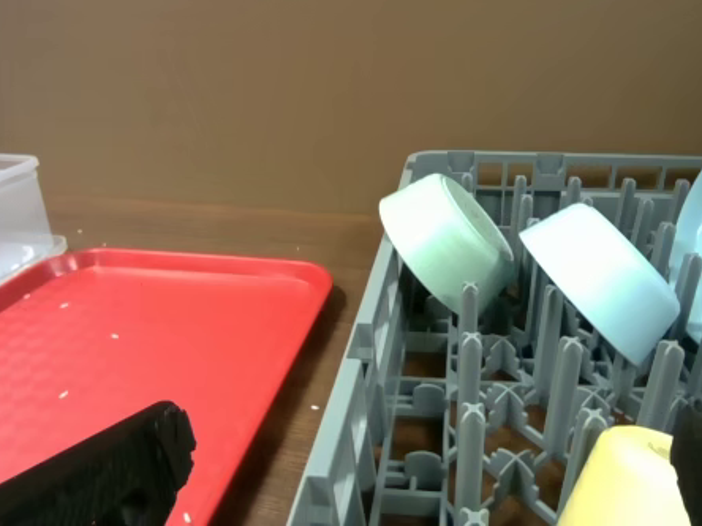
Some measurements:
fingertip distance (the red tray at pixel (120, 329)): 420 mm
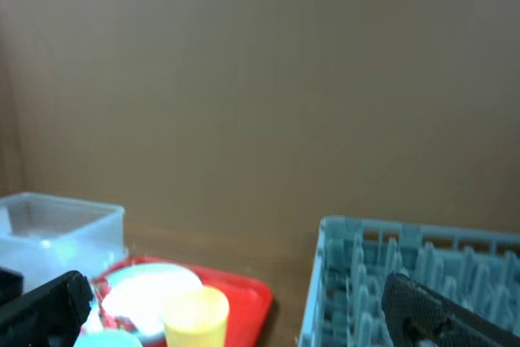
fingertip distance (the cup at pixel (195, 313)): 287 mm
